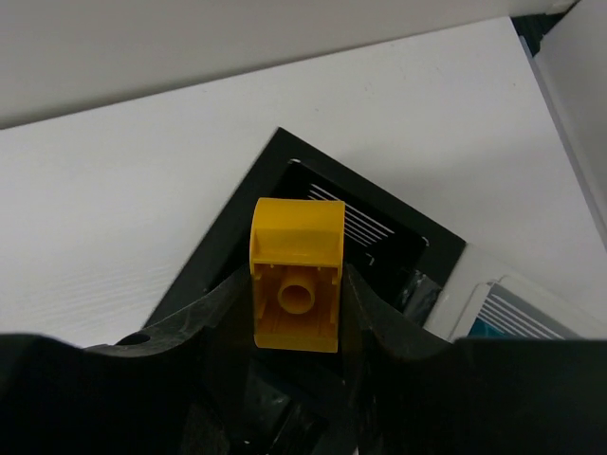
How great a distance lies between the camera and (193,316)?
0.298 feet

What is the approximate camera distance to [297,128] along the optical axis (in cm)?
31.8

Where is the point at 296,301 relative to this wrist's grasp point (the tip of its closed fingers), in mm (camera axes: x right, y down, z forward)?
(0, 8, -16)

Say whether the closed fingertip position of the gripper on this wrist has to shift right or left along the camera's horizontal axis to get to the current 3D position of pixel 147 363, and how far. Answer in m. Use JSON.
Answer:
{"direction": "left", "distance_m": 0.017}

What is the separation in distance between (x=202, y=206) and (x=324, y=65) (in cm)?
16.4

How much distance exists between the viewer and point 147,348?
6.6 cm

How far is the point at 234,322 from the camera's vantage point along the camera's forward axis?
0.342 feet

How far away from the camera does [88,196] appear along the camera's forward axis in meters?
0.296

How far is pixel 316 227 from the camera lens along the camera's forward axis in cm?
12.9

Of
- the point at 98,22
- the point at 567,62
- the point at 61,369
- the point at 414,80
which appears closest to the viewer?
the point at 61,369

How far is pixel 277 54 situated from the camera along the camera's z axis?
0.316m

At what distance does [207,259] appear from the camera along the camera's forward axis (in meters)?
0.168

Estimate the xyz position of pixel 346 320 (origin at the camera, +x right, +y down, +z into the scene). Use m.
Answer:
(0.010, 0.029, 0.111)

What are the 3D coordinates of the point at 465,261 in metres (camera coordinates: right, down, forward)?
(0.073, 0.017, 0.177)

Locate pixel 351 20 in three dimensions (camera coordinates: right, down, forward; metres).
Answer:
(0.032, -0.166, 0.300)

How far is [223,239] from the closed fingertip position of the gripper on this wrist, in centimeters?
4.2

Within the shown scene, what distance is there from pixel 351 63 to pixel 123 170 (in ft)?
0.709

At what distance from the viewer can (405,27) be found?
0.330 meters

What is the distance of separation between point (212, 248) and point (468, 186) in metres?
0.240

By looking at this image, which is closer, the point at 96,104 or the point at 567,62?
the point at 96,104

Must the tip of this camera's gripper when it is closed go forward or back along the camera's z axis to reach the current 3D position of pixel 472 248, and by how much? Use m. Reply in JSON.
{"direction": "forward", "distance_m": 0.029}

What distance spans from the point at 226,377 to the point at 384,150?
0.263 metres

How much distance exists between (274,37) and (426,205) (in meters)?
0.185

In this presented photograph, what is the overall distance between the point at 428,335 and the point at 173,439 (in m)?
0.054

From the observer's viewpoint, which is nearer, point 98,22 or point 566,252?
point 98,22

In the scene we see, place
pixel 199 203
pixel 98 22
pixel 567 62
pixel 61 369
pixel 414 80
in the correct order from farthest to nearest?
1. pixel 567 62
2. pixel 414 80
3. pixel 199 203
4. pixel 98 22
5. pixel 61 369

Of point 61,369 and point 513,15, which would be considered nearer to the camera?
point 61,369
